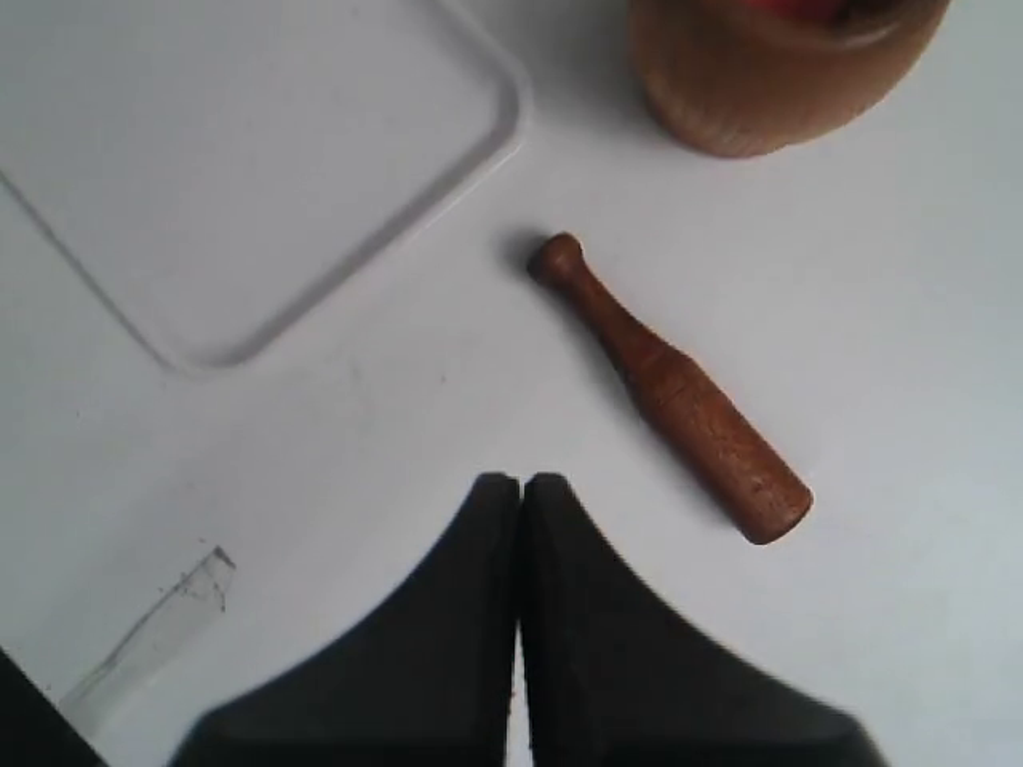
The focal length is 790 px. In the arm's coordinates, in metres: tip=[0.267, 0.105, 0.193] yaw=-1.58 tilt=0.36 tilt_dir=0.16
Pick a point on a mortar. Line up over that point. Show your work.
Mortar: pixel (779, 72)
Where the gripper would land: (536, 435)
Gap right in the picture ≈ 0.071 m
Gap up in the picture ≈ 0.119 m
Picture right, in the arm's axes = (cos(yaw), sin(yaw)) = (cos(-1.58), sin(-1.58)) = (-0.009, -1.000)
Picture up, in the arm's axes = (-sin(yaw), cos(yaw)) = (1.000, -0.009)
Move = gap right × picture right + gap up × picture up = 0.071 × (-0.009, -1.000) + 0.119 × (1.000, -0.009) = (0.118, -0.072) m
Goal = tip + move = (0.267, 0.105) + (0.118, -0.072) = (0.385, 0.033) m
Length of the move = √(0.118² + (-0.072)²) = 0.138 m
Lined up before moving (within 0.02 m)? 0.138 ≥ 0.02, so no
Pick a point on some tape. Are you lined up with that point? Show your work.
Tape: pixel (152, 636)
Where the gripper would land: (536, 435)
Gap right in the picture ≈ -0.156 m
Gap up in the picture ≈ -0.085 m
Picture right, in the arm's axes = (cos(yaw), sin(yaw)) = (cos(-1.58), sin(-1.58)) = (-0.009, -1.000)
Picture up, in the arm's axes = (-sin(yaw), cos(yaw)) = (1.000, -0.009)
Move = gap right × picture right + gap up × picture up = -0.156 × (-0.009, -1.000) + (-0.085) × (1.000, -0.009) = (-0.084, 0.157) m
Goal = tip + move = (0.267, 0.105) + (-0.084, 0.157) = (0.183, 0.262) m
Length of the move = √((-0.084)² + 0.157²) = 0.178 m
Lined up (within 0.02 m)? 0.178 ≥ 0.02, so no
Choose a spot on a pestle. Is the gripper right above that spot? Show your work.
Pestle: pixel (672, 389)
Where the gripper would land: (536, 435)
Gap right in the picture ≈ 0.051 m
Gap up in the picture ≈ 0.021 m
Picture right, in the arm's axes = (cos(yaw), sin(yaw)) = (cos(-1.58), sin(-1.58)) = (-0.009, -1.000)
Picture up, in the arm's axes = (-sin(yaw), cos(yaw)) = (1.000, -0.009)
Move = gap right × picture right + gap up × picture up = 0.051 × (-0.009, -1.000) + 0.021 × (1.000, -0.009) = (0.021, -0.051) m
Goal = tip + move = (0.267, 0.105) + (0.021, -0.051) = (0.288, 0.054) m
Length of the move = √(0.021² + (-0.051)²) = 0.055 m
Lined up (within 0.02 m)? 0.055 ≥ 0.02, so no
